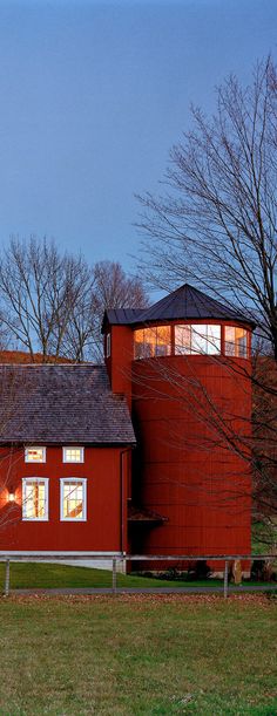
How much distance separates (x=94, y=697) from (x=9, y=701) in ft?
2.80

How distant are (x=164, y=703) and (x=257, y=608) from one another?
39.8 ft

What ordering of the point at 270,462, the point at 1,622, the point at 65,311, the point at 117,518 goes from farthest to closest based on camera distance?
the point at 65,311 → the point at 117,518 → the point at 1,622 → the point at 270,462

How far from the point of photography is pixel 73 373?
38250 millimetres

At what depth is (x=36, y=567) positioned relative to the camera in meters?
32.9

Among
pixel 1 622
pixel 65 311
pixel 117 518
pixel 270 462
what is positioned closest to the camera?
pixel 270 462

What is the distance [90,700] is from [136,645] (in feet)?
15.2

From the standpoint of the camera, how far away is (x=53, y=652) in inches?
536

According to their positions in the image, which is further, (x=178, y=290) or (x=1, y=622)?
(x=1, y=622)

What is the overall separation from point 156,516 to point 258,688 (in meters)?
25.1

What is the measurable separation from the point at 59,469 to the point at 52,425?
5.10 feet

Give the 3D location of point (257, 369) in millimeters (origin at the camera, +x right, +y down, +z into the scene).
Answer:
(1316, 130, 11258)

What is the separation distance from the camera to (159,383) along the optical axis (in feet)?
105

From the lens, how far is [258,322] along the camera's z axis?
30.8 feet

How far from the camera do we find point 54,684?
1084 cm

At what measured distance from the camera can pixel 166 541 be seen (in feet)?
117

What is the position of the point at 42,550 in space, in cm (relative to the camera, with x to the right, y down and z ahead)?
(-328, 660, 3497)

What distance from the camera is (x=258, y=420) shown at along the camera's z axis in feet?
34.6

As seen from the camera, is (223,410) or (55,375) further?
(55,375)

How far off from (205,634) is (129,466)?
20.8m

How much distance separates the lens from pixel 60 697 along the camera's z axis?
32.7ft

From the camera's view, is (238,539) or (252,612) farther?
(238,539)

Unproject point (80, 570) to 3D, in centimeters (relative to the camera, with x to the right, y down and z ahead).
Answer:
(-190, 696, 3341)
